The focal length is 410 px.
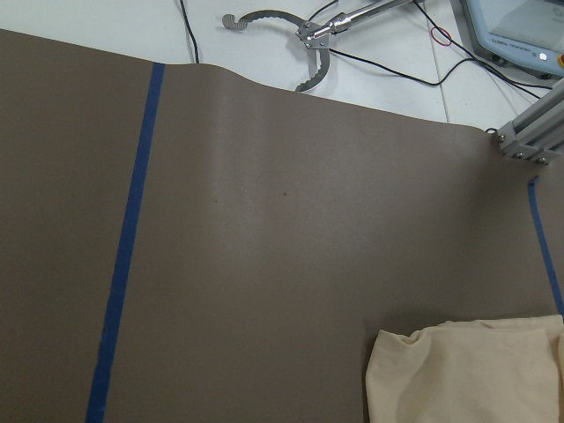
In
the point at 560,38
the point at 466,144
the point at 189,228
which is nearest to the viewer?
the point at 189,228

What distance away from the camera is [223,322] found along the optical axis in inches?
11.56

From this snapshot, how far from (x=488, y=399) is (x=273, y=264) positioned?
0.201 metres

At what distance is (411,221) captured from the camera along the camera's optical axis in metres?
0.381

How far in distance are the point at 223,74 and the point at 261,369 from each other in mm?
262

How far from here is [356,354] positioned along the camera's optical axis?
0.314 metres

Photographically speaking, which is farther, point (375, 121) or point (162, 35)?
point (162, 35)

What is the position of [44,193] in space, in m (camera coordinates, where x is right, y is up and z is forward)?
(-0.171, 0.015, 0.295)

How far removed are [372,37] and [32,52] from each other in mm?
485

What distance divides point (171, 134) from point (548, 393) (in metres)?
0.386

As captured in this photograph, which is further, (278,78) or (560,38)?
(560,38)

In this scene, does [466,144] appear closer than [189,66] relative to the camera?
No

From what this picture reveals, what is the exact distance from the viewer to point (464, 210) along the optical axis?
1.332 ft

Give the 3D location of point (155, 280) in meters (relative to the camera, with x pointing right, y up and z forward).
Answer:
(-0.090, -0.047, 0.292)

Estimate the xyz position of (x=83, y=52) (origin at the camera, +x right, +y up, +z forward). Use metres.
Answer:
(-0.172, 0.140, 0.353)

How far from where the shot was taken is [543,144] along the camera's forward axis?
0.432m

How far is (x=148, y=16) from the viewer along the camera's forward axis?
0.528 meters

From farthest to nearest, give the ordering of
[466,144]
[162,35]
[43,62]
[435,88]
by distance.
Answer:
[435,88] → [162,35] → [466,144] → [43,62]

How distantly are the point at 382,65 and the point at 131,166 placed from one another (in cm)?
44.7

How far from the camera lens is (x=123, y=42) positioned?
1.640ft

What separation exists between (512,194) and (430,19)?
41.8 cm

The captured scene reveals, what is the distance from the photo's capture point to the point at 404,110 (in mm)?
598

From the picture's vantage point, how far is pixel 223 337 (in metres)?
0.289
